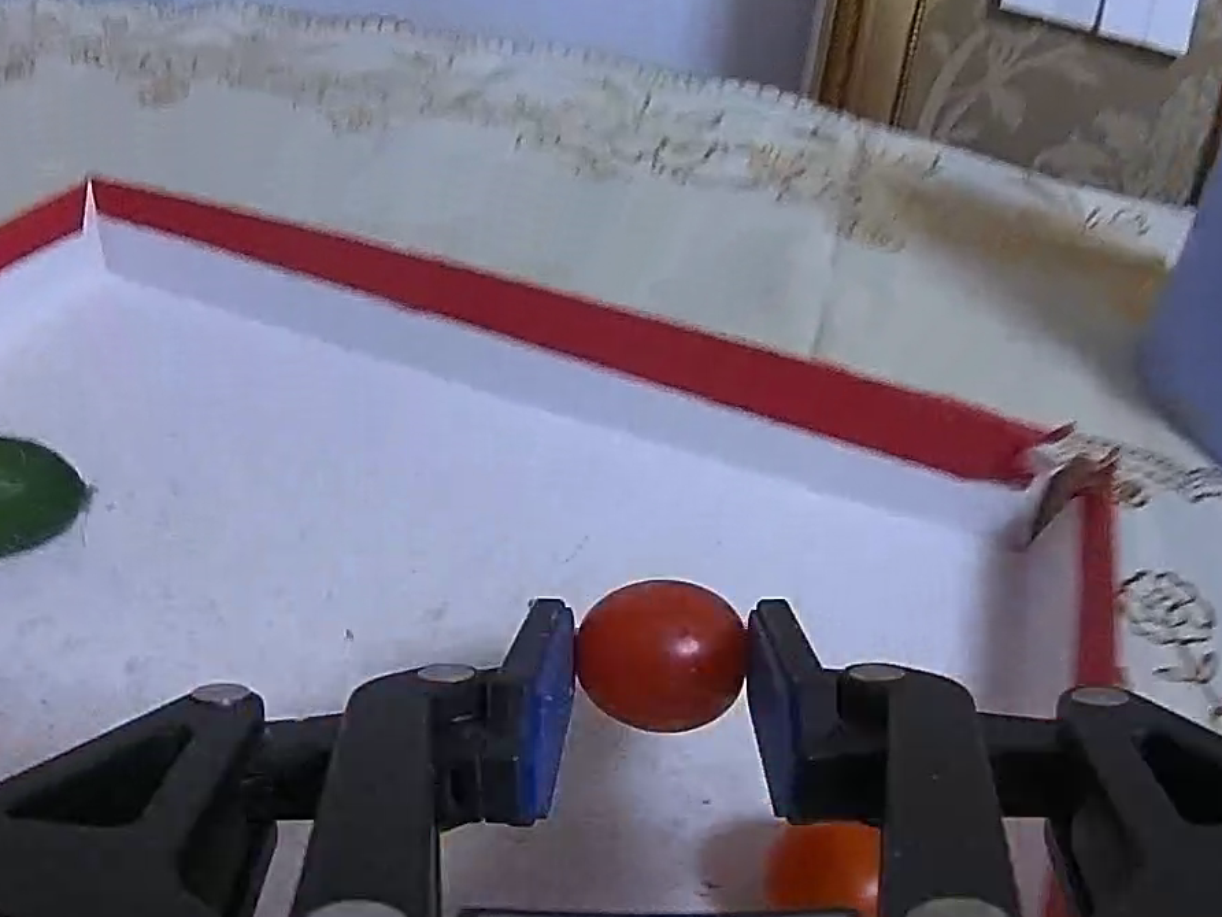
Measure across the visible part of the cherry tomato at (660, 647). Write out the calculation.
Real span ~ 2.1 cm
Edges: (660, 580), (660, 731)
Span in the image = 731 - 580 = 151 px
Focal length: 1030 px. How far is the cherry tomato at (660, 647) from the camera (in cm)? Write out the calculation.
Distance from the camera = focal length * real span / span in the image = 1030 * 2.1 / 151 = 14.3 cm
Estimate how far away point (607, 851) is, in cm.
17.0
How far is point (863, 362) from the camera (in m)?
0.33
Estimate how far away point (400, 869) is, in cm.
6.4
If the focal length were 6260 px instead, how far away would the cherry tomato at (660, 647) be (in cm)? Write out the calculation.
Distance from the camera = focal length * real span / span in the image = 6260 * 2.1 / 151 = 87.1 cm
